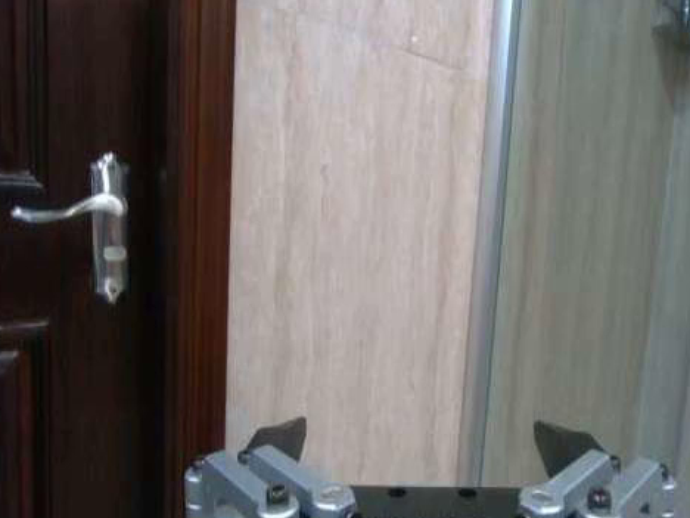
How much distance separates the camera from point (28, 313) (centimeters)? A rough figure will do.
About 66 centimeters.
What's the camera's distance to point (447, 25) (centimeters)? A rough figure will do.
Roughly 83 centimeters from the viewpoint.
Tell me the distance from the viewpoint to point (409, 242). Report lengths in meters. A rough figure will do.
Looks like 0.83 meters.
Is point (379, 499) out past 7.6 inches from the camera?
No
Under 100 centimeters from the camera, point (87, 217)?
Yes
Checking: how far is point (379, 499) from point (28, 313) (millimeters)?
664 millimeters
